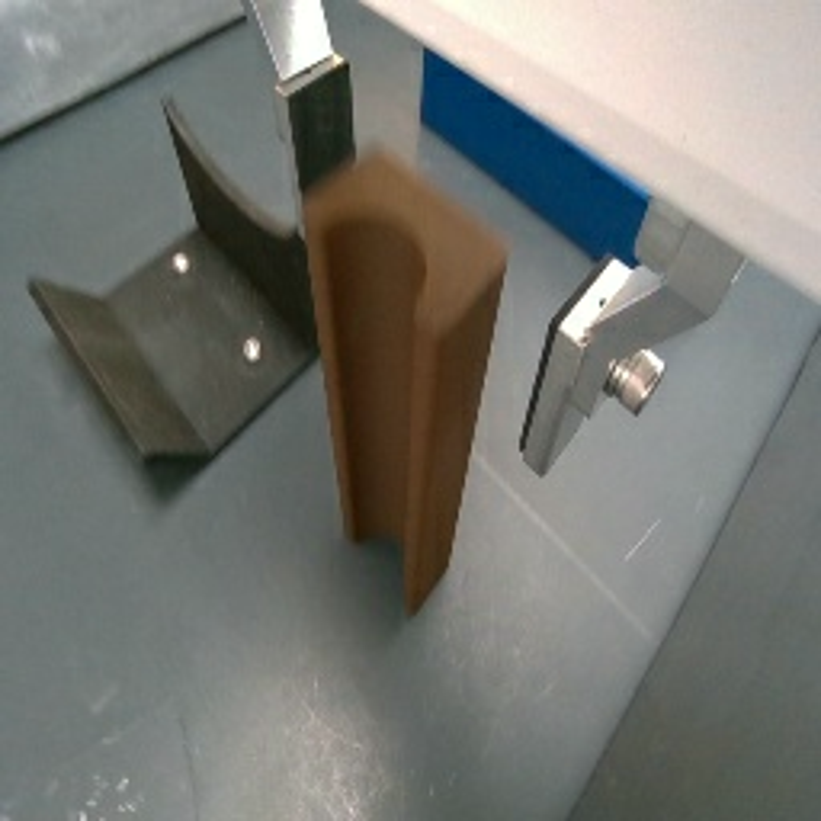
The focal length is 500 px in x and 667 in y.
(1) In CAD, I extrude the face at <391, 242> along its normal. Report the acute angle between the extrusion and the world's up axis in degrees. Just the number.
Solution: 89
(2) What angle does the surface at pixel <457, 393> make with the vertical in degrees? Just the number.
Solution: 0
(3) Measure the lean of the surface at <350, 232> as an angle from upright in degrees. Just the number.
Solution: 1
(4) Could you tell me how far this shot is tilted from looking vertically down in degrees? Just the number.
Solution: 34
